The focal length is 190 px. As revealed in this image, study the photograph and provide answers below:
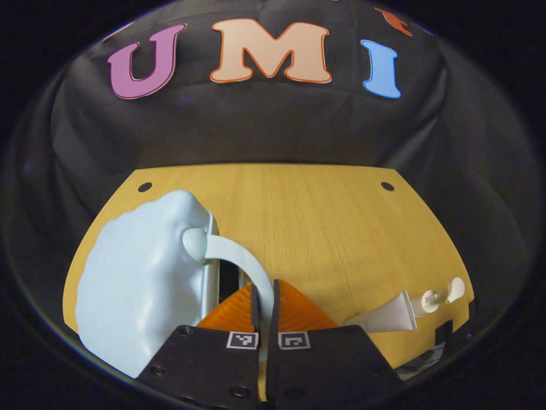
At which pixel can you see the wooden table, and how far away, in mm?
(316, 227), 410 mm

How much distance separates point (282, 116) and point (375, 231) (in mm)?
450

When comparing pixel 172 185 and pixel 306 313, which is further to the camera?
pixel 172 185

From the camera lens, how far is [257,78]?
389 mm

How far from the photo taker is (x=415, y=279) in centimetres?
28.4

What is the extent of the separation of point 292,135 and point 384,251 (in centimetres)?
46.5

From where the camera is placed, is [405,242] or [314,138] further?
[314,138]

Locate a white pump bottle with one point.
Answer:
(392, 314)

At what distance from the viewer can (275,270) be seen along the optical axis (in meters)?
0.322

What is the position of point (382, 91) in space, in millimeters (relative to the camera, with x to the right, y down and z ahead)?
(373, -439, 416)

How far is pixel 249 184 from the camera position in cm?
52.9

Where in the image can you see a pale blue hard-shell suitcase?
(144, 284)

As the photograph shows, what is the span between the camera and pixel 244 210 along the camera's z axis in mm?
447

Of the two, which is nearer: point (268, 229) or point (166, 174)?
point (268, 229)

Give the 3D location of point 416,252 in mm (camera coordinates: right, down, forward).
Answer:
(364, 133, 341)

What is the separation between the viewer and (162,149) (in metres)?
0.526

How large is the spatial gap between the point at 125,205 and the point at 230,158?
0.397m

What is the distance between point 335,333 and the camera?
60mm

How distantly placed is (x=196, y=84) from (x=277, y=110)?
10.12 inches

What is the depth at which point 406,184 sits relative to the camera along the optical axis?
58.4 centimetres
